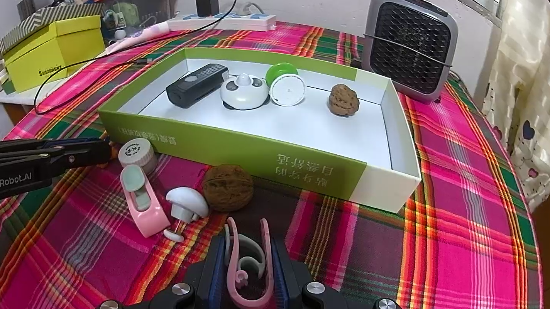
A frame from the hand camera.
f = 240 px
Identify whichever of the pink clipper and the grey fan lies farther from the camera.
The grey fan.
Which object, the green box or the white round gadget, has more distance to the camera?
The white round gadget.
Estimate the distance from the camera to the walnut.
Approximately 0.133 meters.
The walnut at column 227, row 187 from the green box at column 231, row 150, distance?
Approximately 0.027 meters.
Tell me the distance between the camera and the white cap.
Approximately 0.156 meters.
